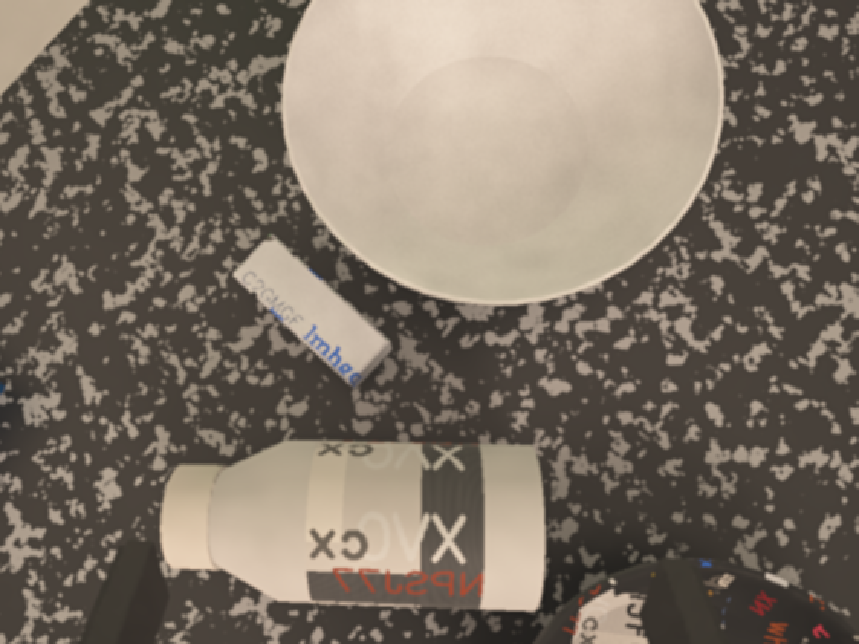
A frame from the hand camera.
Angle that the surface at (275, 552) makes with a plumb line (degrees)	72
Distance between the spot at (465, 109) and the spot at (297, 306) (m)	0.09
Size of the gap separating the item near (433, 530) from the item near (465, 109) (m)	0.04
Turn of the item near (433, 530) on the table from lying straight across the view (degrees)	0
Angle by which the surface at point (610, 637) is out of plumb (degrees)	90
